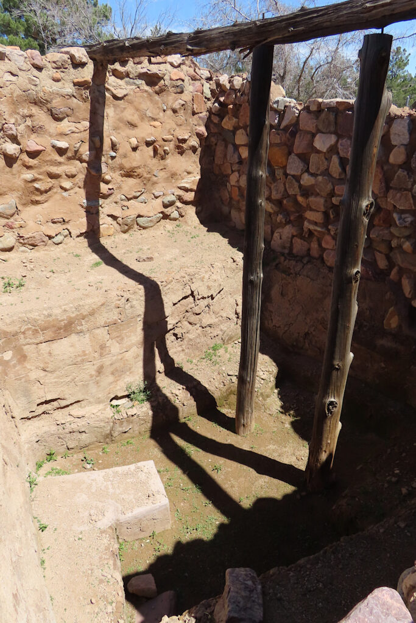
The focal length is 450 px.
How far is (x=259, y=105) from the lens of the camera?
4.12m

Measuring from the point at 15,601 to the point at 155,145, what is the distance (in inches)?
208

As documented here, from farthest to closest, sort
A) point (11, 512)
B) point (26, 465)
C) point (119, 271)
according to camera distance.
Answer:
point (119, 271)
point (26, 465)
point (11, 512)

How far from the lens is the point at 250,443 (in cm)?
524

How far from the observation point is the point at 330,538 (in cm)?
414

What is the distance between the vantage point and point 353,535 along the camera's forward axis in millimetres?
3494

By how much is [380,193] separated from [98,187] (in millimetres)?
3388

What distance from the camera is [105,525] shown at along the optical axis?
391 centimetres

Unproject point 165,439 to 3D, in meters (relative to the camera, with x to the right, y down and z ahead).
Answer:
(-0.50, 1.49, 5.25)

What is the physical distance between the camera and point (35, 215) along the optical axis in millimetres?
5379

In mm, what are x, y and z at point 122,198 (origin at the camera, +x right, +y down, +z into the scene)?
(-1134, -1503, 5992)

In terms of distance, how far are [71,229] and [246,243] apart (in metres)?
2.41

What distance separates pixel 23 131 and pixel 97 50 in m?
1.24

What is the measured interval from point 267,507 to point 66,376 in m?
2.46

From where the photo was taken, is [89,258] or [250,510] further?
[89,258]

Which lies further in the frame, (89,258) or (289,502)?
(89,258)

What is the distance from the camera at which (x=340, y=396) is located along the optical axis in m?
4.21

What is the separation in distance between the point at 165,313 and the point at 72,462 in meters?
1.94

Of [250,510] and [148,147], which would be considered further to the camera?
[148,147]

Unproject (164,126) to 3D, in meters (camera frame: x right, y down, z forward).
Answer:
(-0.59, -2.49, 6.07)

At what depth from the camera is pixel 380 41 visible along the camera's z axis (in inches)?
122

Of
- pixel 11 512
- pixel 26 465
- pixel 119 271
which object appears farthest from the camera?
pixel 119 271

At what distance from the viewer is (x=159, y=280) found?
5.30m
